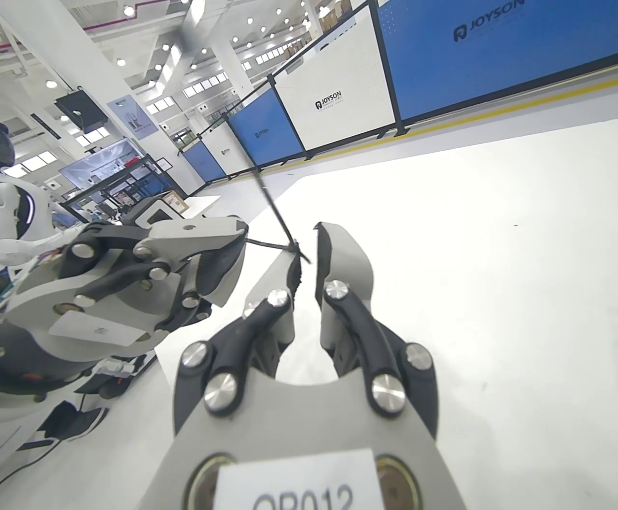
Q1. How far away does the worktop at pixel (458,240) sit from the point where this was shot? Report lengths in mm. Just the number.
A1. 264

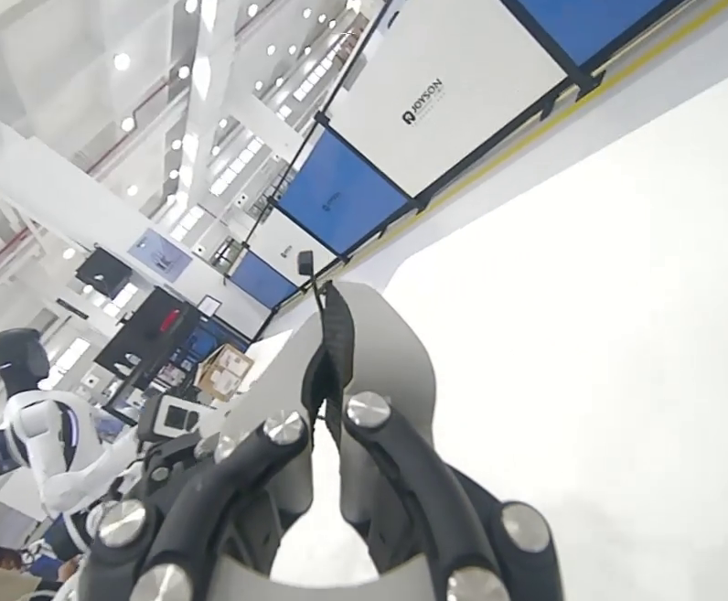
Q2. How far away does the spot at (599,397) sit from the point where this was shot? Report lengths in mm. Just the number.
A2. 270

